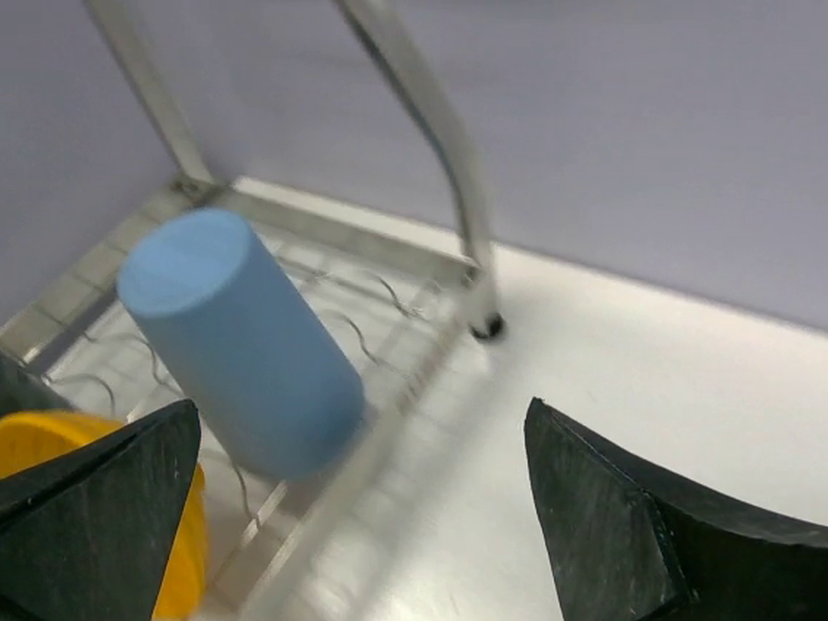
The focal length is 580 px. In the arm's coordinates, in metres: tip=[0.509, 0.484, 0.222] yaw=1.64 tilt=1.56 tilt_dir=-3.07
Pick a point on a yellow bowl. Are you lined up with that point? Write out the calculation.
Yellow bowl: at (28, 438)
Going straight down, the gripper lands at: (457, 615)
Offset right in the picture ~ -0.170 m
Offset up in the picture ~ 0.048 m
Picture right, in the arm's axes = (cos(yaw), sin(yaw)) = (cos(1.64), sin(1.64)) = (-0.069, 0.998)
Picture up, in the arm's axes = (-sin(yaw), cos(yaw)) = (-0.998, -0.069)
Move = offset right * picture right + offset up * picture up = -0.170 * (-0.069, 0.998) + 0.048 * (-0.998, -0.069) = (-0.036, -0.173) m
Goal = tip + move = (0.509, 0.484) + (-0.036, -0.173) = (0.473, 0.311) m
Length of the move = sqrt((-0.036)**2 + (-0.173)**2) = 0.177 m
Lined up (within 0.02 m)? 0.177 >= 0.02, so no
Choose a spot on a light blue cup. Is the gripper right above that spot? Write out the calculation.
Light blue cup: at (213, 302)
Going straight down, the gripper lands at: (457, 615)
Offset right in the picture ~ -0.067 m
Offset up in the picture ~ 0.075 m
Picture right, in the arm's axes = (cos(yaw), sin(yaw)) = (cos(1.64), sin(1.64)) = (-0.069, 0.998)
Picture up, in the arm's axes = (-sin(yaw), cos(yaw)) = (-0.998, -0.069)
Move = offset right * picture right + offset up * picture up = -0.067 * (-0.069, 0.998) + 0.075 * (-0.998, -0.069) = (-0.070, -0.072) m
Goal = tip + move = (0.509, 0.484) + (-0.070, -0.072) = (0.439, 0.412) m
Length of the move = sqrt((-0.070)**2 + (-0.072)**2) = 0.100 m
Lined up (within 0.02 m)? 0.100 >= 0.02, so no
